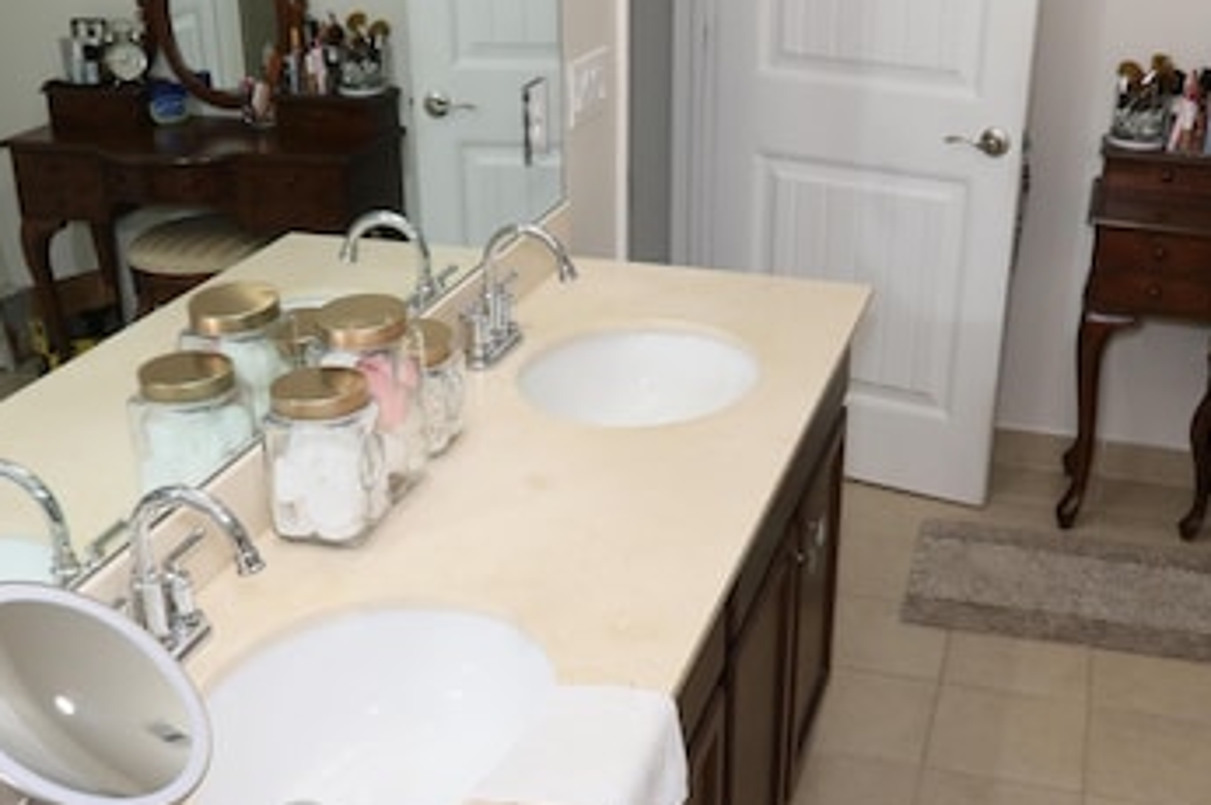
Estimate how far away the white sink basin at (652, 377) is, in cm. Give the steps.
Edges: (517, 384), (759, 371)
Physical span ≈ 38.2 cm
Apparent span = sqrt((759 - 517)^2 + (384 - 371)^2) = 242 px
Focal length ≈ 1520 px
Depth = focal length * physical span / apparent span = 1520 * 38.2 / 242 = 239.9 cm
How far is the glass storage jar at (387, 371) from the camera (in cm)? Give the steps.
Edges: (369, 293), (391, 499)
Physical span ≈ 24.5 cm
Apparent span = sqrt((391 - 369)^2 + (499 - 293)^2) = 207 px
Depth = focal length * physical span / apparent span = 1520 * 24.5 / 207 = 179.9 cm
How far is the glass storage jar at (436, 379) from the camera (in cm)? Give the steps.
Edges: (431, 316), (443, 454)
Physical span ≈ 17.4 cm
Apparent span = sqrt((443 - 431)^2 + (454 - 316)^2) = 139 px
Depth = focal length * physical span / apparent span = 1520 * 17.4 / 139 = 190.3 cm
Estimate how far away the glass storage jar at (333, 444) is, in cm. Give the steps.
Edges: (317, 365), (336, 547)
Physical span ≈ 19.8 cm
Apparent span = sqrt((336 - 317)^2 + (547 - 365)^2) = 183 px
Depth = focal length * physical span / apparent span = 1520 * 19.8 / 183 = 164.5 cm
